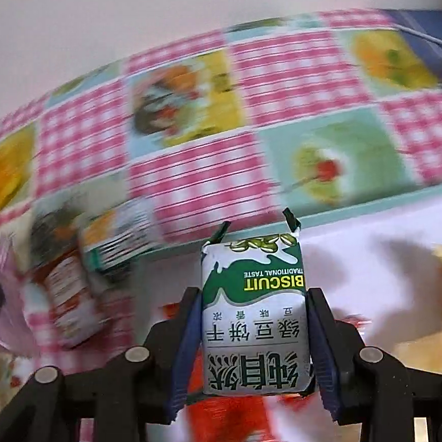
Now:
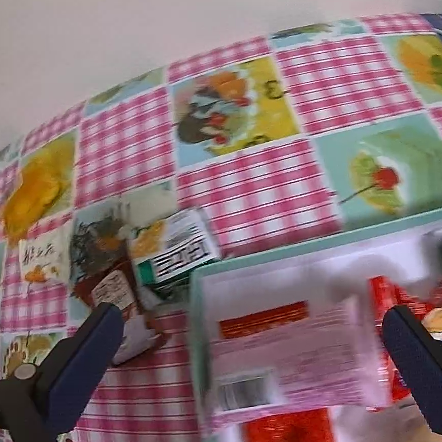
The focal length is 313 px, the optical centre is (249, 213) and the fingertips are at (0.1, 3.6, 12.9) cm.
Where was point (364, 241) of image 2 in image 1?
[301, 231]
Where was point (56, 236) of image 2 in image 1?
[17, 225]
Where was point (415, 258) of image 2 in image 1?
[353, 248]
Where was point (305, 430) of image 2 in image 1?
[241, 412]
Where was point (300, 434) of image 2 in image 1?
[236, 416]
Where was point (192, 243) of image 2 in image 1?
[136, 231]
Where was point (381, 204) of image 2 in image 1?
[323, 195]
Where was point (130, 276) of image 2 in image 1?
[81, 263]
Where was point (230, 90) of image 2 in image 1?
[184, 83]
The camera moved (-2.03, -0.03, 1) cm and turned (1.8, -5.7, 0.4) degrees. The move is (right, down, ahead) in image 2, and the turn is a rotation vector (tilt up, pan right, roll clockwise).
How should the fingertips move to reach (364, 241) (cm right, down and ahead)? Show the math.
In image 1: (301, 231)
Lens distortion: too large to triangulate
Depth by eye ≈ 21.1 cm
Right of the camera ≈ 8.2 cm
Down from the camera ≈ 2.0 cm
From the fingertips = (right, down, depth) − fingertips = (8.2, 2.0, 21.1) − (0.1, 3.6, 12.9) = (8.1, -1.6, 8.2) cm
Between the fingers? no
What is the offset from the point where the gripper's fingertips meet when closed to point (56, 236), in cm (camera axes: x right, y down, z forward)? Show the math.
In image 1: (17, 225)
Lens distortion: too large to triangulate
Depth by eye ≈ 26.8 cm
Right of the camera ≈ -19.2 cm
Down from the camera ≈ 2.3 cm
From the fingertips = (right, down, depth) − fingertips = (-19.2, 2.3, 26.8) − (0.1, 3.6, 12.9) = (-19.3, -1.3, 13.9) cm
Between the fingers? no
